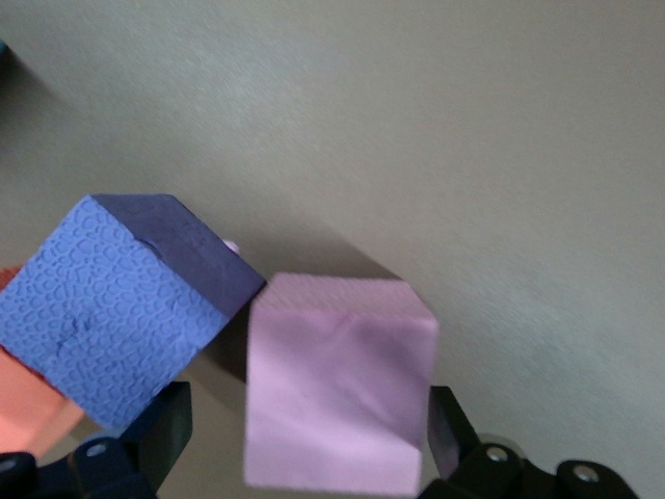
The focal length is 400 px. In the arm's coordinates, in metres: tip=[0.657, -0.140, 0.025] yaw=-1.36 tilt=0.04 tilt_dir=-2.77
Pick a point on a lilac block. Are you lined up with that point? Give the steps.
Lilac block: pixel (339, 389)
Where the gripper would land: (310, 406)
Gap right in the picture ≈ 0.012 m
Gap up in the picture ≈ 0.022 m
Picture right, in the arm's axes = (cos(yaw), sin(yaw)) = (cos(-1.36), sin(-1.36)) = (0.209, -0.978)
Picture up, in the arm's axes = (-sin(yaw), cos(yaw)) = (0.978, 0.209)
Move = gap right × picture right + gap up × picture up = 0.012 × (0.209, -0.978) + 0.022 × (0.978, 0.209) = (0.024, -0.007) m
Goal = tip + move = (0.657, -0.140) + (0.024, -0.007) = (0.681, -0.147) m
Length of the move = √(0.024² + (-0.007)²) = 0.025 m
Lined up (within 0.02 m)? 0.025 ≥ 0.02, so no
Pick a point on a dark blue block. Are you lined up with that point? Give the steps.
Dark blue block: pixel (115, 307)
Where the gripper would land: (310, 406)
Gap right in the picture ≈ -0.060 m
Gap up in the picture ≈ 0.051 m
Picture right, in the arm's axes = (cos(yaw), sin(yaw)) = (cos(-1.36), sin(-1.36)) = (0.209, -0.978)
Picture up, in the arm's axes = (-sin(yaw), cos(yaw)) = (0.978, 0.209)
Move = gap right × picture right + gap up × picture up = -0.060 × (0.209, -0.978) + 0.051 × (0.978, 0.209) = (0.037, 0.069) m
Goal = tip + move = (0.657, -0.140) + (0.037, 0.069) = (0.694, -0.071) m
Length of the move = √(0.037² + 0.069²) = 0.078 m
Lined up (within 0.02 m)? 0.078 ≥ 0.02, so no
